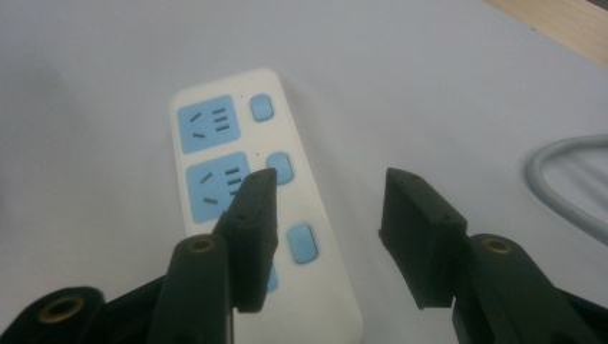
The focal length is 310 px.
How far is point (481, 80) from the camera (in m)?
0.227
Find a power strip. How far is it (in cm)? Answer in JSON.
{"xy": [233, 125], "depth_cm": 18.1}
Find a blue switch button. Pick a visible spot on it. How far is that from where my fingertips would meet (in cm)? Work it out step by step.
Where the fingertips would meet: pixel (328, 190), depth: about 11.2 cm
Blue switch button: pixel (300, 240), depth: about 15.0 cm
Ahead = object depth - fingertip depth = 15.0 - 11.2 = 3.8 cm
Right of the fingertips: about -1.0 cm
Down from the fingertips: about 2.6 cm
Distance = sqrt(ahead^2 + right^2 + down^2) = sqrt(3.8^2 + (-1.0)^2 + 2.6^2) = 4.7 cm
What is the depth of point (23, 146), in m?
0.215
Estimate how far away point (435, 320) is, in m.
0.164
